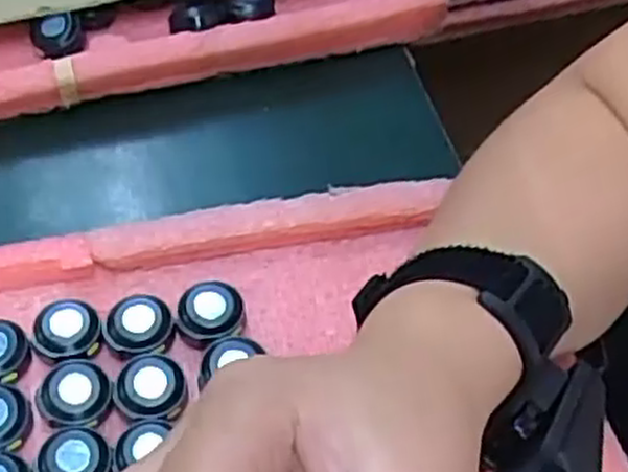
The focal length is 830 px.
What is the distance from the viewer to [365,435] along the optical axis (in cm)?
20.2

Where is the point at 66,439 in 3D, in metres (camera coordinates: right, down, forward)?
(-0.098, 0.080, 0.317)

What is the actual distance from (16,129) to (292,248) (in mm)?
176

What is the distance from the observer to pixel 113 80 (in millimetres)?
449

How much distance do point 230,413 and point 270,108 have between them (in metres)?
0.30

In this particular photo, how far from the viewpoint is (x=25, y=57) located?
45.8 centimetres

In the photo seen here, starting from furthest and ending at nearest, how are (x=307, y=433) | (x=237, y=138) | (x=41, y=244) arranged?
(x=237, y=138), (x=41, y=244), (x=307, y=433)

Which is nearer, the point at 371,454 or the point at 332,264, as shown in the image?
the point at 371,454

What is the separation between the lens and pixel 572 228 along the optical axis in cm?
34.1

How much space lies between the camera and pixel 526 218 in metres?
0.34

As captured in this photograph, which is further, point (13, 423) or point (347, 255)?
point (347, 255)

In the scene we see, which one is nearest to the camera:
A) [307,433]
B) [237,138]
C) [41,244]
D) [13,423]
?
[307,433]

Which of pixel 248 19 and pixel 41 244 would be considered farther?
pixel 248 19

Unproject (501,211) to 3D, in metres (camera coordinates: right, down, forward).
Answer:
(0.073, -0.009, 0.347)

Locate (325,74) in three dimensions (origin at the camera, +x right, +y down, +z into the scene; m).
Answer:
(0.005, -0.090, 0.488)

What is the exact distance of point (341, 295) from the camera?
0.38 meters

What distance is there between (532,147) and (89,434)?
218 mm

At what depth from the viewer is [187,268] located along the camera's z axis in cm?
38.6

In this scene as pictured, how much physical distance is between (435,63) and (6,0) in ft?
1.07

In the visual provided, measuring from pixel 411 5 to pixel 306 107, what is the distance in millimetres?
79

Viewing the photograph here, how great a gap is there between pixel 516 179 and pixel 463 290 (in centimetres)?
9.3

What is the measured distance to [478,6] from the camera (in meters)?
0.63

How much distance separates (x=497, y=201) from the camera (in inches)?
13.80
